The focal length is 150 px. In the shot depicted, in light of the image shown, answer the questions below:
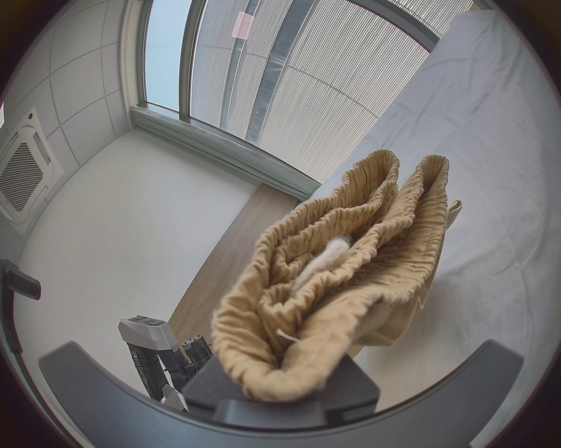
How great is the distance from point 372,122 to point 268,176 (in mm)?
930

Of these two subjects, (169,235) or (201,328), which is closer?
(201,328)

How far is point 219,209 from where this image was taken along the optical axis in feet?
4.027

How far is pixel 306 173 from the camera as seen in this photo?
4.360ft

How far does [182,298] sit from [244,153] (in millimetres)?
1195

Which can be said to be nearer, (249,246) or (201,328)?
(201,328)

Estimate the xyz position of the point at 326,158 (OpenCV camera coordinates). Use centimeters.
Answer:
(37.7, -53.4, 114.3)

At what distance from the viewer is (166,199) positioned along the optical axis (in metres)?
1.099

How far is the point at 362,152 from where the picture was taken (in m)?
0.693

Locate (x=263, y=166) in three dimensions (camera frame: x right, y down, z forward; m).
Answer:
(-0.144, -0.499, 1.247)

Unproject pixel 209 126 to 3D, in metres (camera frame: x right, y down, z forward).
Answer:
(-0.736, -1.012, 1.309)

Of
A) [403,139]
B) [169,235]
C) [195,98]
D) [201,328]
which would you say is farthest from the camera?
[195,98]

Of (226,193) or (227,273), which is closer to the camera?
(227,273)

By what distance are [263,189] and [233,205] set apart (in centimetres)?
32.1

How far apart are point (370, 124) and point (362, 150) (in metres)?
0.321

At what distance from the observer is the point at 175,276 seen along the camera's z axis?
0.856 meters

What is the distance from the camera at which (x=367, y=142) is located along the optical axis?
693mm

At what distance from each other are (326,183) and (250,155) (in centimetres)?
67.9

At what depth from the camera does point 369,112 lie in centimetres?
75.2

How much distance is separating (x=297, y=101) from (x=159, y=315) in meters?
1.712

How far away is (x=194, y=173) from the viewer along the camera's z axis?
51.79 inches

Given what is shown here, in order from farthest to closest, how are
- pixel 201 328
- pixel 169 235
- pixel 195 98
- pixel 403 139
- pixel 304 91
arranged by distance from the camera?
pixel 195 98 > pixel 169 235 > pixel 304 91 > pixel 201 328 > pixel 403 139

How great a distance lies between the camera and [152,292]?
74.8 cm
